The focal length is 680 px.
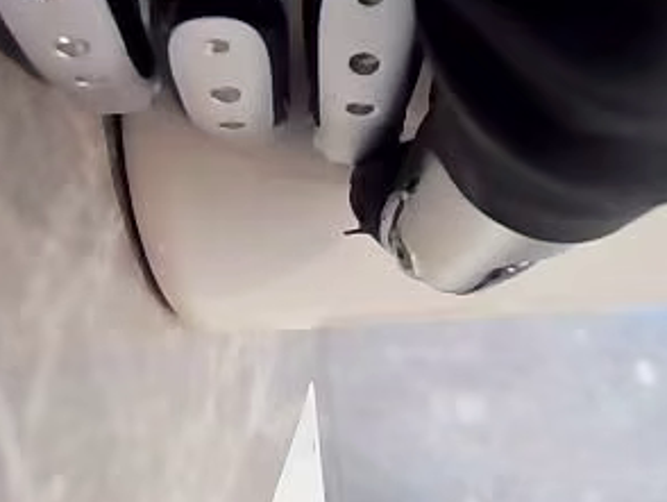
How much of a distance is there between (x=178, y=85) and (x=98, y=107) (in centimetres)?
1.6

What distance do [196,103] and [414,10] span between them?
0.136 feet

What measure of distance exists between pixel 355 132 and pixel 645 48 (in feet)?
0.199

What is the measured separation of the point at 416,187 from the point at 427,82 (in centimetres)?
1.9

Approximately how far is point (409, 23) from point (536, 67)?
2.9 centimetres

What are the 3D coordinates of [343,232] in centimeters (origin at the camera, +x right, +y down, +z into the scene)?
(0.2, -0.4, 13.8)

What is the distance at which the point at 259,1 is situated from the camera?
89 millimetres

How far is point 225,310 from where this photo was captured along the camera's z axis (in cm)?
14.6

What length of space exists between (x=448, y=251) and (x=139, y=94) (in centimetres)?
5.4

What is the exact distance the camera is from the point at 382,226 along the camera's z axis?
0.372 ft

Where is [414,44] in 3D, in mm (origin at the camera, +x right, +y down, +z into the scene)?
(11, -27, 86)

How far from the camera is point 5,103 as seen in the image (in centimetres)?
8.5

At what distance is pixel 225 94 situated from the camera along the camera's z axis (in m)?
0.104

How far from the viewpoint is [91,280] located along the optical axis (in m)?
0.107

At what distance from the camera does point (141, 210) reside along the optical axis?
0.134m

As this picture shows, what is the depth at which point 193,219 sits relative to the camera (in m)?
0.137

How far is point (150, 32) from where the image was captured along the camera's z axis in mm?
100

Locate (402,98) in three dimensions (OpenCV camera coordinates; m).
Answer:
(0.010, -0.022, 0.097)
